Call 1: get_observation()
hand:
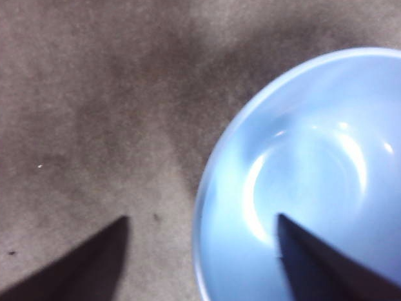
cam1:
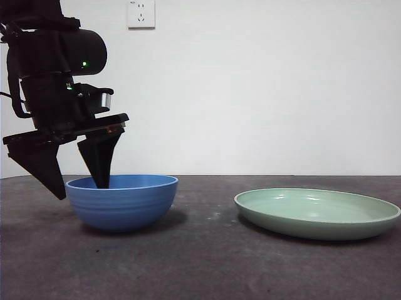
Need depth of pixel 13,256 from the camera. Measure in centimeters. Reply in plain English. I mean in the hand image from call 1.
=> It's roughly 15.2 cm from the lens.
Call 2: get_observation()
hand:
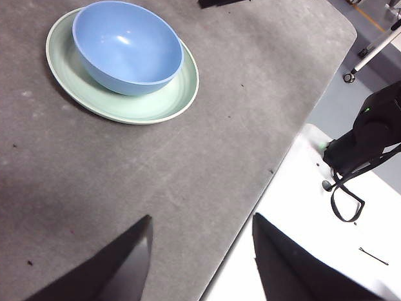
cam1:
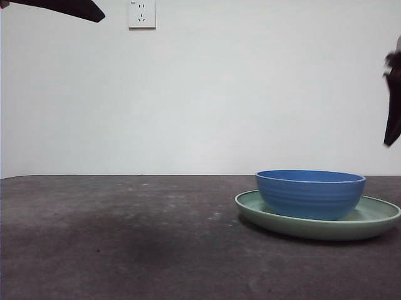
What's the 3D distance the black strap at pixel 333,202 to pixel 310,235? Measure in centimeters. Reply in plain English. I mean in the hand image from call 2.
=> Approximately 7.7 cm.
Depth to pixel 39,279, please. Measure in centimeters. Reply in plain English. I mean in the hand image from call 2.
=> Looks like 26.6 cm.
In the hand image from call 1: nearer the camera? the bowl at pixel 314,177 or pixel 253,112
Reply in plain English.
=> Looks like pixel 253,112.
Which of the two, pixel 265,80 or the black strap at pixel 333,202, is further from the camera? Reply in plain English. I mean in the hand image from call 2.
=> Pixel 265,80 is farther.
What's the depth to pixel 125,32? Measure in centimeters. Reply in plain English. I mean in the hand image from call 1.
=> Somewhere near 14.8 cm.
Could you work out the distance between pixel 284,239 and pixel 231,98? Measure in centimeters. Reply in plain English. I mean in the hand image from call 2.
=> Somewhere around 39.8 cm.
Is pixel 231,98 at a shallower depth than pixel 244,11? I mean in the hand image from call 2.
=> yes
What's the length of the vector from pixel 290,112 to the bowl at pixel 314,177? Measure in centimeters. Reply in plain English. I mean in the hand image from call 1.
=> 3.9 cm
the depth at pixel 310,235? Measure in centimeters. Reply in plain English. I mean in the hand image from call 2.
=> The depth is 40.8 cm.
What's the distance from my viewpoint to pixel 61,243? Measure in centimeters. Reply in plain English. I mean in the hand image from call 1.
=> Its depth is about 15.4 cm.
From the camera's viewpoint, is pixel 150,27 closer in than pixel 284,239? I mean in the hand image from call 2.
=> no
